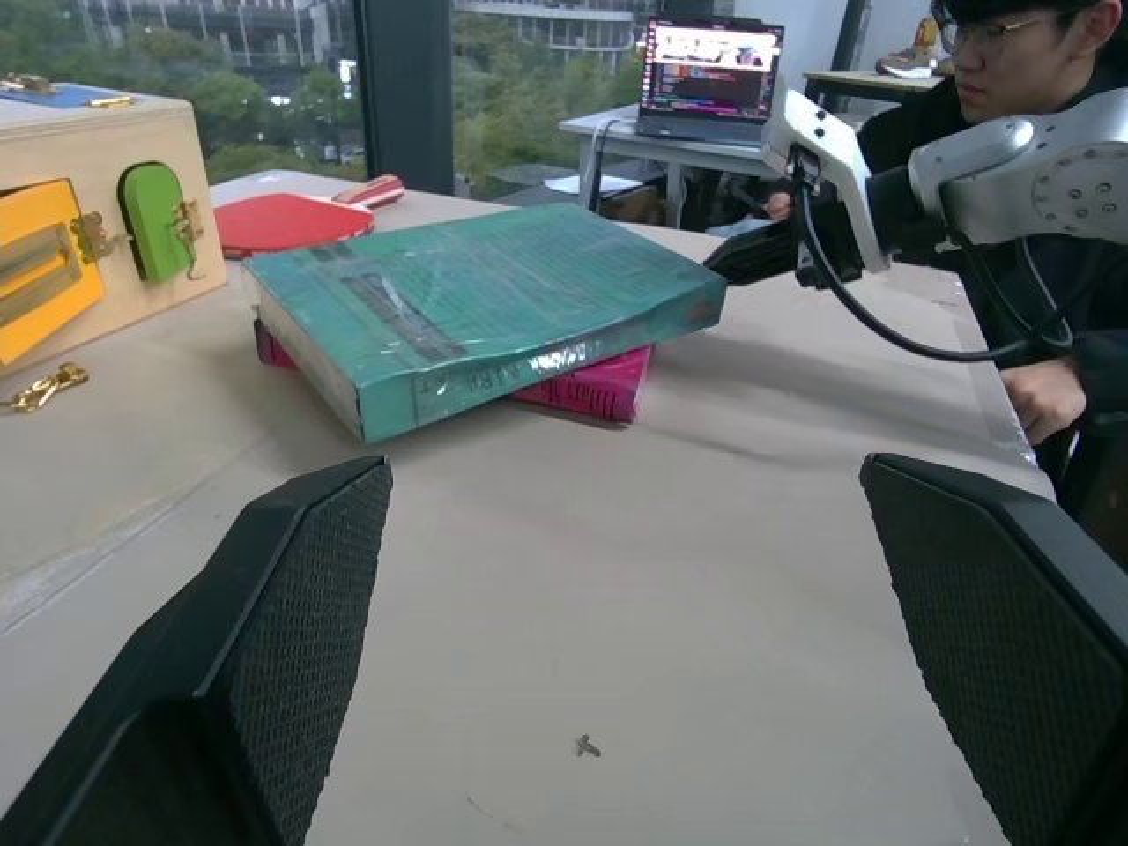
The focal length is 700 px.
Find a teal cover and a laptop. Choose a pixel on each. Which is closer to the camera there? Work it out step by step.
Teal cover: at (413, 326), depth ≈ 33.9 cm
Laptop: at (711, 74), depth ≈ 139.7 cm
Comparison: 33.9 < 139.7
Answer: teal cover
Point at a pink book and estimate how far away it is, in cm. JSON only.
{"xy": [601, 392], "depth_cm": 36.1}
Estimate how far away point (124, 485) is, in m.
0.303
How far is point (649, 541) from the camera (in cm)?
29.0
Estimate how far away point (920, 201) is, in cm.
36.2
